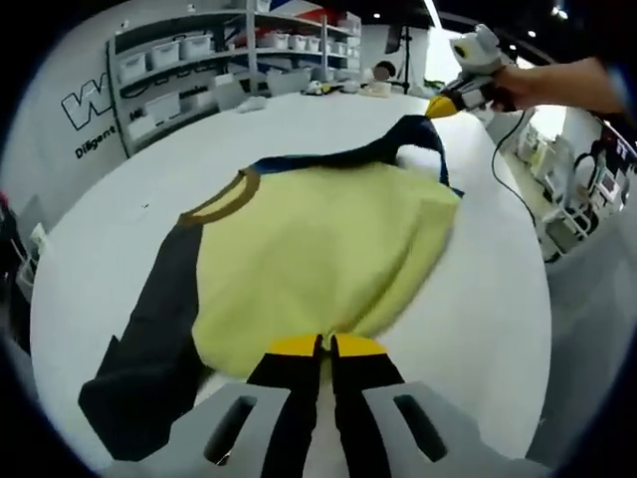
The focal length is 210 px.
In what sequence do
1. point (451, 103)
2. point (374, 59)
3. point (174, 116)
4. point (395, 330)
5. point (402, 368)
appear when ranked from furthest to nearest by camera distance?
point (374, 59) > point (174, 116) > point (451, 103) > point (395, 330) > point (402, 368)

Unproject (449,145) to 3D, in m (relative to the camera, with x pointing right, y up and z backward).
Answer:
(0.331, 0.241, -0.442)

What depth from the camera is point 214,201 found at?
25.9 centimetres

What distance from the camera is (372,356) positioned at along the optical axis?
8.2 centimetres

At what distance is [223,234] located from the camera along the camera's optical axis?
0.692 ft

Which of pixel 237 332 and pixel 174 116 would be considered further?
pixel 174 116

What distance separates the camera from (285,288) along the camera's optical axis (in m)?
0.150

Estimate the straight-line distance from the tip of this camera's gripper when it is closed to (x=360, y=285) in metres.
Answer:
0.038

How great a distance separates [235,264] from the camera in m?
0.176

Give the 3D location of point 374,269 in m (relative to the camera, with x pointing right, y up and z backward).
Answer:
(0.038, -0.023, -0.150)

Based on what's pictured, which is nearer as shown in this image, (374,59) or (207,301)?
(207,301)

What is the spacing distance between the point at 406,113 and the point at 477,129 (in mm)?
379

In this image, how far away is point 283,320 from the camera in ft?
0.436

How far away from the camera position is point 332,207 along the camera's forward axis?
219 millimetres

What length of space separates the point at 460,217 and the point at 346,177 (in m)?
0.163

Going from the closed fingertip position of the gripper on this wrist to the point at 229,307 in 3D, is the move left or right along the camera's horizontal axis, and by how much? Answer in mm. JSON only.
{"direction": "left", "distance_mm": 66}

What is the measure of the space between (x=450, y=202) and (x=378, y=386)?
0.645 feet

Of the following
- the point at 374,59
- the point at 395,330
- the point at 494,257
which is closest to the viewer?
the point at 395,330

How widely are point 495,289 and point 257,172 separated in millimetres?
344

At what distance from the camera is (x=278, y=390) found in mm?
57

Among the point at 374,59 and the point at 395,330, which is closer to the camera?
the point at 395,330

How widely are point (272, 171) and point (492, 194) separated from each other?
381 millimetres

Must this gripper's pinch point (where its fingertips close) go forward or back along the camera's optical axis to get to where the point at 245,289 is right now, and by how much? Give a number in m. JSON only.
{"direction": "forward", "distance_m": 0.029}

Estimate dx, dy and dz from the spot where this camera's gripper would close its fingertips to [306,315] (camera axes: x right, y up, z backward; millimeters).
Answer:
(-8, -1, -10)

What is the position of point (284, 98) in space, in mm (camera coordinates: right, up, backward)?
(-218, 793, -995)

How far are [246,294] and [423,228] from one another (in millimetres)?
162

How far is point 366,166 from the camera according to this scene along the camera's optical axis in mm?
286
